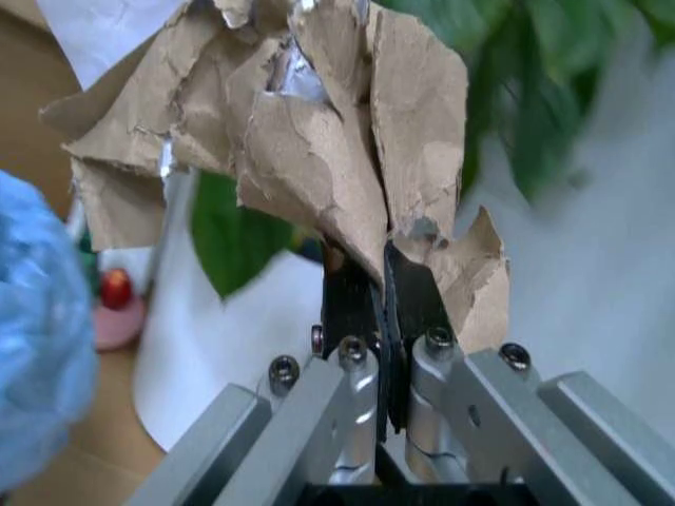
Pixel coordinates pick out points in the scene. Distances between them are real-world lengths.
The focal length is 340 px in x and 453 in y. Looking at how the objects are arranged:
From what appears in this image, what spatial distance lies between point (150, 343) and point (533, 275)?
852 mm

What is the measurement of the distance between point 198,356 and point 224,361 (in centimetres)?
5.0

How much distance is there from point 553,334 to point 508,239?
0.18 meters

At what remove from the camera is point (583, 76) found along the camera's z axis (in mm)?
368

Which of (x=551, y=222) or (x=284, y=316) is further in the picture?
(x=551, y=222)

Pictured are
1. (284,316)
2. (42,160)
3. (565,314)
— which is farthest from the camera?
(42,160)

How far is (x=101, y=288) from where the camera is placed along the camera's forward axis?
0.80 meters

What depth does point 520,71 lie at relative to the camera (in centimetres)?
39.3

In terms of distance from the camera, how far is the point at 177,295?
641mm

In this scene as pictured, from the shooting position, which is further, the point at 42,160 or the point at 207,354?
the point at 42,160

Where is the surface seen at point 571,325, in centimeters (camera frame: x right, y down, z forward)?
(51.1, 11.2, 72.4)

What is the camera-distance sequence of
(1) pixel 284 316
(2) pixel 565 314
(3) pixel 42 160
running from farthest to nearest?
(3) pixel 42 160
(2) pixel 565 314
(1) pixel 284 316

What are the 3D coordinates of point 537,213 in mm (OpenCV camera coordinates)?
(466, -73, 772)

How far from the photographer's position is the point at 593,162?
2.347 feet

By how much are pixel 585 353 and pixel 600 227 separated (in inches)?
7.96

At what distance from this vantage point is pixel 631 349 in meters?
0.66

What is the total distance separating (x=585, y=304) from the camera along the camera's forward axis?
71.2cm

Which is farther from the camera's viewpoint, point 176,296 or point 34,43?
point 34,43

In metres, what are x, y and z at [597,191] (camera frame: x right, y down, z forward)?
(0.558, -0.103, 0.709)

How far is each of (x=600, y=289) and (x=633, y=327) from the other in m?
0.07

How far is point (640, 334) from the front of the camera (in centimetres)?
65.7

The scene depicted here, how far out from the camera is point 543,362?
750 mm

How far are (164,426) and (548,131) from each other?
761 millimetres
